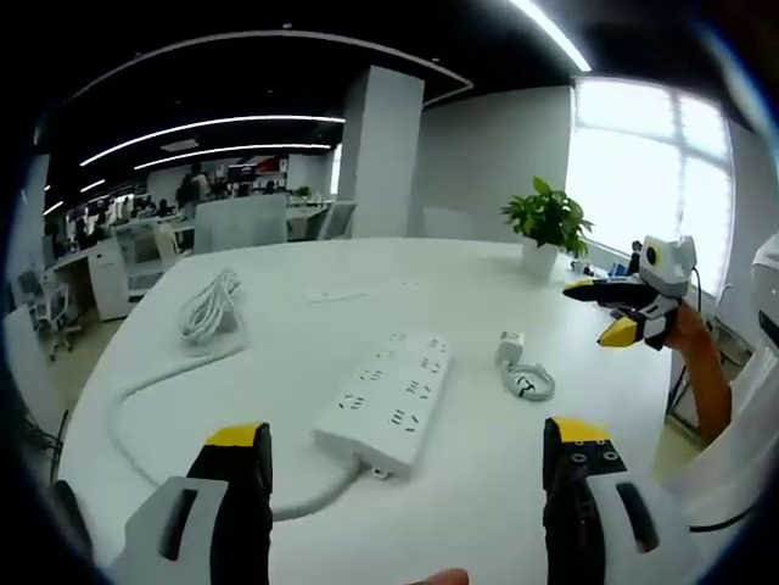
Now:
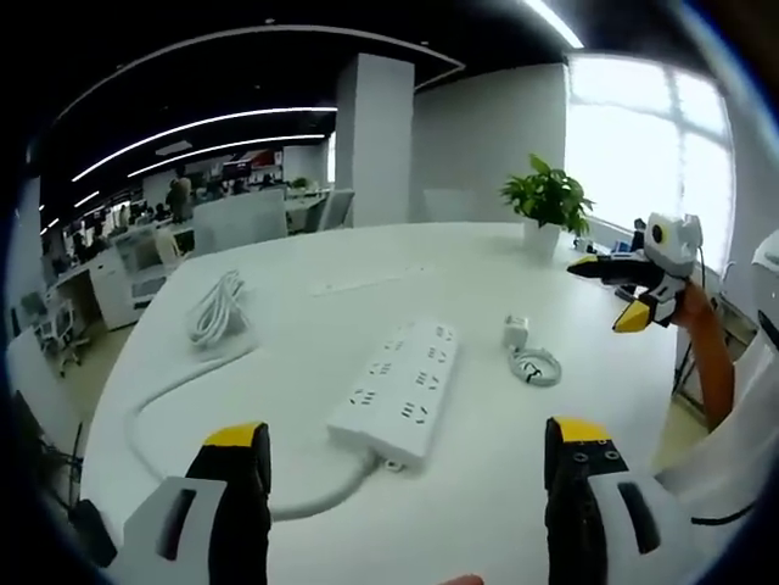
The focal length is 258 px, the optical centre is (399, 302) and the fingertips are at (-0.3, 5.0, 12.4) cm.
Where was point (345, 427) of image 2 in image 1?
[332, 431]
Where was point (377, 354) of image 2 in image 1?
[369, 361]
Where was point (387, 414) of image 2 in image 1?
[376, 421]
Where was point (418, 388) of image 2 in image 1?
[409, 396]
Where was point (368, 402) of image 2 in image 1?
[357, 407]
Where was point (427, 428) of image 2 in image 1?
[418, 436]
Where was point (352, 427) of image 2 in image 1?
[340, 431]
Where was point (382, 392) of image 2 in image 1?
[372, 398]
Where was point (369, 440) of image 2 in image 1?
[356, 446]
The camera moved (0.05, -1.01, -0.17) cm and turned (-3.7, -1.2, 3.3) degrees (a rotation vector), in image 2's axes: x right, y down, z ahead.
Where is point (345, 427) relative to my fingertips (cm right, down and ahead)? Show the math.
Match in image 1: (332, 431)
Lens distortion: too large to triangulate
Depth by eye ≈ 19.9 cm
Right of the camera ≈ -4.7 cm
Down from the camera ≈ 10.6 cm
From the fingertips = (right, down, depth) - fingertips = (-4.7, 10.6, 19.9) - (-0.3, 5.0, 12.4) = (-4.4, 5.6, 7.5) cm
Would the fingertips close on that exact spot? no
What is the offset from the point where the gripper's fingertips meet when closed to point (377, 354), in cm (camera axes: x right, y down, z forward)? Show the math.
Match in image 1: (369, 361)
Lens distortion: small
With the camera's turn undone = (369, 361) rotated by (3.7, 1.2, -3.3) degrees = (378, 345)
Disparity in y = 345 - 354 = -9 px, too small to triangulate
Depth by eye ≈ 30.2 cm
Right of the camera = (x - centre x) * depth / focal length = (377 - 399) * 30.2 / 258 = -2.6 cm
Down from the camera = (y - centre y) * depth / focal length = (354 - 302) * 30.2 / 258 = 6.1 cm
From the fingertips = (right, down, depth) - fingertips = (-2.6, 6.1, 30.2) - (-0.3, 5.0, 12.4) = (-2.3, 1.1, 17.8) cm
Would the fingertips close on that exact spot? no
